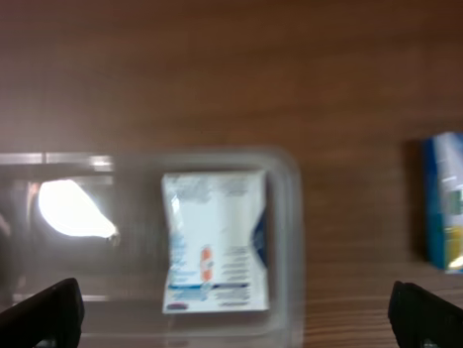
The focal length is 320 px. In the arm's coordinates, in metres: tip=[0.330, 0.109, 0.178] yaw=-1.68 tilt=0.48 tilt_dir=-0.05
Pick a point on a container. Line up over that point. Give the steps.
Container: pixel (2, 256)
Where the gripper would land: (251, 233)
Error right in the image ~ -0.239 m
Error up in the image ~ -0.031 m
Image right, in the arm's axes = (cos(yaw), sin(yaw)) = (cos(-1.68), sin(-1.68)) = (-0.109, -0.994)
Image up, in the arm's axes = (-sin(yaw), cos(yaw)) = (0.994, -0.109)
Move = error right * image right + error up * image up = -0.239 * (-0.109, -0.994) + (-0.031) * (0.994, -0.109) = (-0.005, 0.241) m
New position = tip + move = (0.330, 0.109) + (-0.005, 0.241) = (0.325, 0.350) m
Length of the move = sqrt((-0.005)**2 + 0.241**2) = 0.241 m
Already lined up (within 0.02 m)? 0.241 >= 0.02, so no
